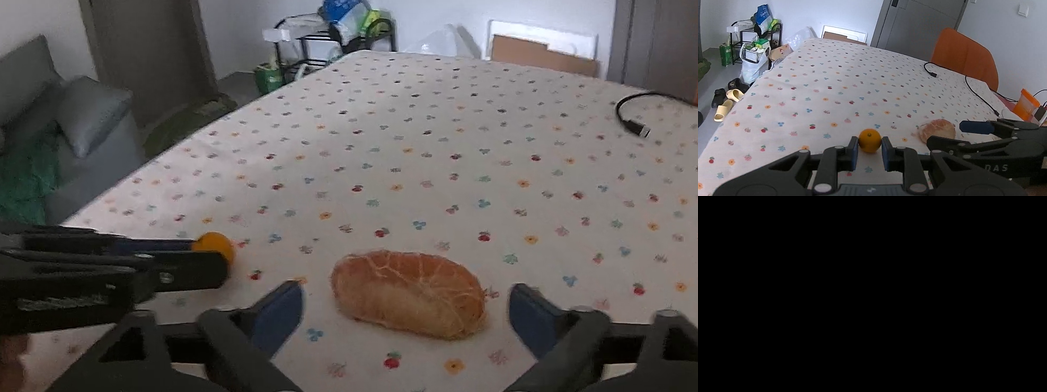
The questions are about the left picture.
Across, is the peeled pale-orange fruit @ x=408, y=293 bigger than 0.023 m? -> Yes.
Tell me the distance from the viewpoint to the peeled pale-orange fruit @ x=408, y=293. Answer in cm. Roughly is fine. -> 16 cm.
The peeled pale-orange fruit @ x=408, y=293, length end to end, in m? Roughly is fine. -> 0.07 m.
